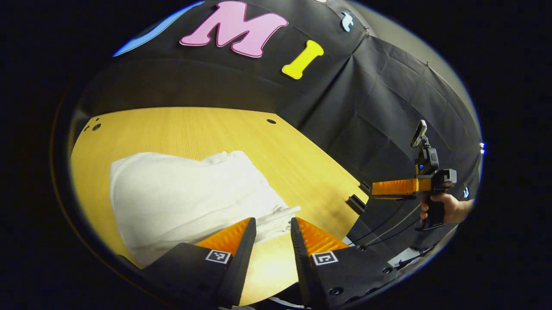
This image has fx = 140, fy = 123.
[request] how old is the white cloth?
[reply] Can't tell the cloth's age from a photo.
[request] Kindly provide the distance between the spot at (274, 61) and the wooden table at (207, 129).
[reply] approx 475 millimetres
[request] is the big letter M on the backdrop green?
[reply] No, the M is pink.
[request] Is the wooden table at (207, 129) in excess of 800 millimetres from the lens?
[reply] no
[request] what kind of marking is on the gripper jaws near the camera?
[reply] Each one has a square black-and-white fiducial-style tag.
